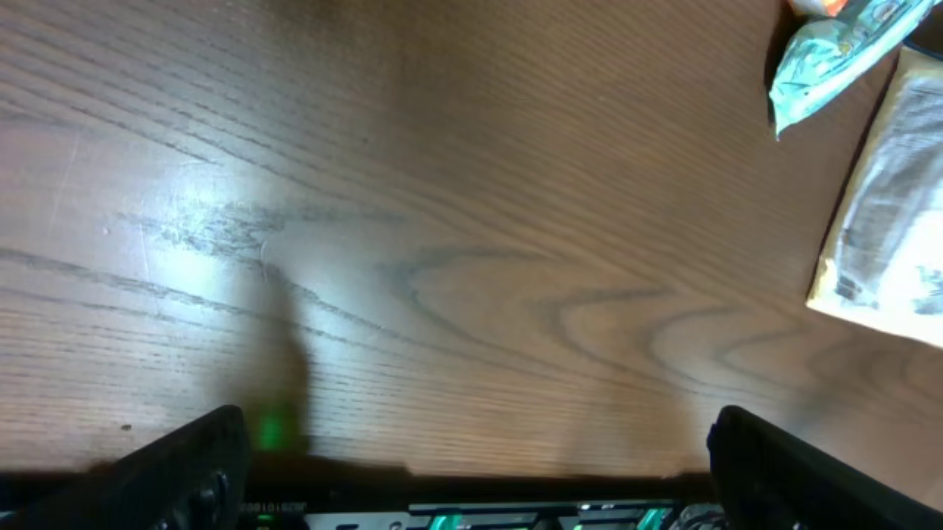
Measured at the fingertips, my distance to the green packet is 0.317 metres.
